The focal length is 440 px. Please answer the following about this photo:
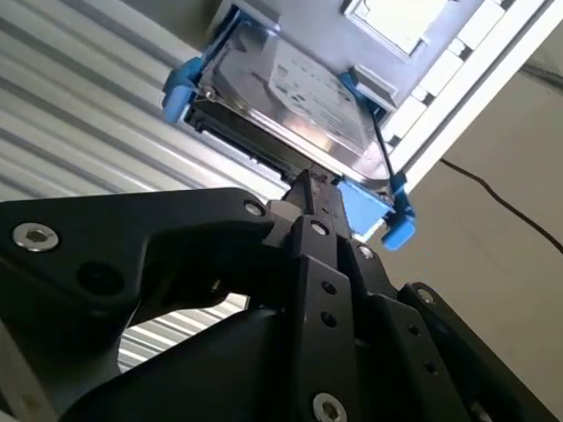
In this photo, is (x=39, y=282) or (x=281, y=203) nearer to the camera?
(x=39, y=282)

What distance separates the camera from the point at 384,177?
0.206m

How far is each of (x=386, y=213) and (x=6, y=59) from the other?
11.47 inches

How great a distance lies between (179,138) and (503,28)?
248 millimetres

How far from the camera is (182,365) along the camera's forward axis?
0.066 m

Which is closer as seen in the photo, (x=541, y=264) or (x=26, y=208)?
(x=26, y=208)

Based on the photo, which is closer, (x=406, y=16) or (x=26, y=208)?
(x=26, y=208)

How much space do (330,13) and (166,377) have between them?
0.277 meters

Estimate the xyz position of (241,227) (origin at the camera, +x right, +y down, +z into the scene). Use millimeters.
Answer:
(-9, 4, 98)

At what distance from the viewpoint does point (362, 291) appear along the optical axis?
0.334 feet

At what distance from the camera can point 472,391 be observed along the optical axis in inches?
3.57

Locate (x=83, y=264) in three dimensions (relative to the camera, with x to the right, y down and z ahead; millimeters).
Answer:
(-31, 9, 70)

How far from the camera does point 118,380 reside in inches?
2.40

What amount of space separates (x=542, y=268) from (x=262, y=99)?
4.943 feet

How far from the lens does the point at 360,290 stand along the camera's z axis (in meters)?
0.103

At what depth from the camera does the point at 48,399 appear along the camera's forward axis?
0.202 ft

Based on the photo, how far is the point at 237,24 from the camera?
0.256m

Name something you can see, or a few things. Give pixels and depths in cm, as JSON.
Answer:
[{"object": "disk", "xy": [292, 96], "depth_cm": 21.6}]
